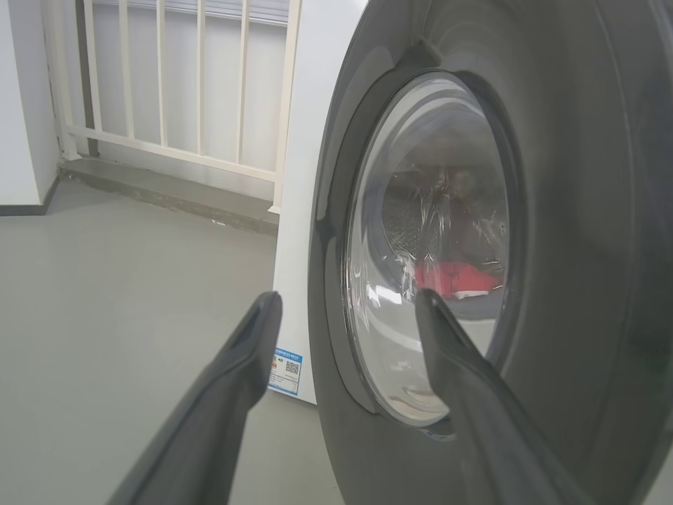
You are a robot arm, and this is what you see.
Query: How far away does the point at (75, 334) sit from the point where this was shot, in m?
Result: Measured from the camera, the point at (75, 334) is 0.810 metres away.
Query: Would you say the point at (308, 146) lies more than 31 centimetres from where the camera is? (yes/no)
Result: Yes
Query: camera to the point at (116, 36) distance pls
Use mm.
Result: In camera coordinates, the point at (116, 36) has a depth of 1335 millimetres.
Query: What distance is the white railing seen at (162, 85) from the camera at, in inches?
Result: Looking through the camera, the white railing seen at (162, 85) is about 53.1 inches away.
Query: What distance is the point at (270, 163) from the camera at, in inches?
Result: In this image, the depth of the point at (270, 163) is roughly 53.7 inches.
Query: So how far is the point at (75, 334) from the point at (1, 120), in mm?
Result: The straight-line distance between the point at (75, 334) and the point at (1, 120) is 965 millimetres.
